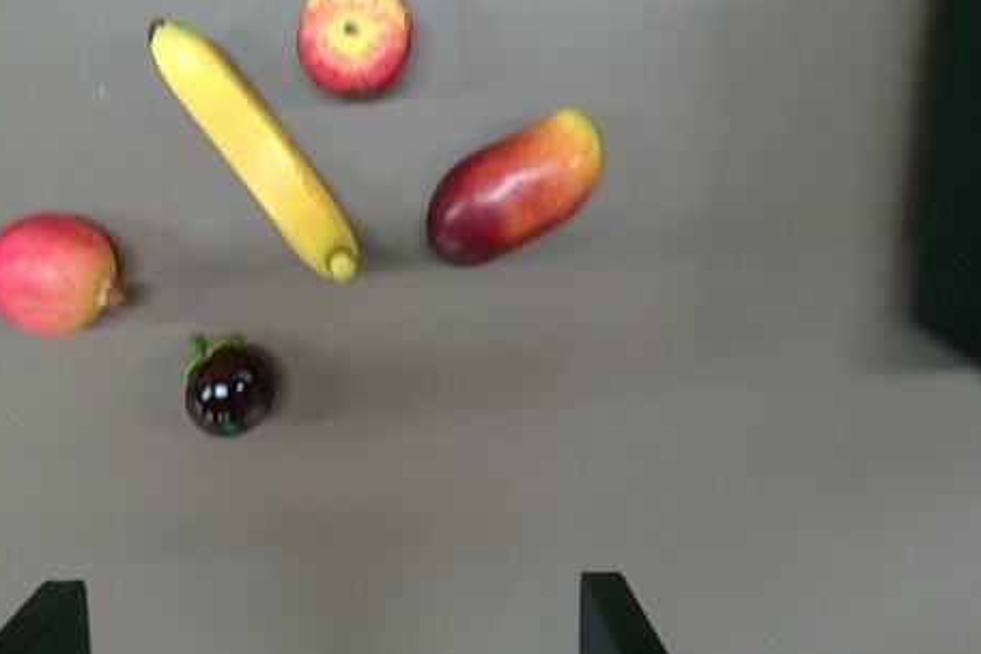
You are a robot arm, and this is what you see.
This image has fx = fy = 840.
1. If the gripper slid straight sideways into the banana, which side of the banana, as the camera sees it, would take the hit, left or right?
Right.
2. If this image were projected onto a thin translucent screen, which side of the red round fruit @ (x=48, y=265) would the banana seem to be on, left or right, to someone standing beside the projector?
Right.
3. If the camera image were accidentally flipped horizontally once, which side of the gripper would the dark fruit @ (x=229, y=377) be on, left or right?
Right.
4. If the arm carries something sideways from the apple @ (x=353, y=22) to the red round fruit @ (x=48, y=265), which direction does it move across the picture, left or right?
Left.
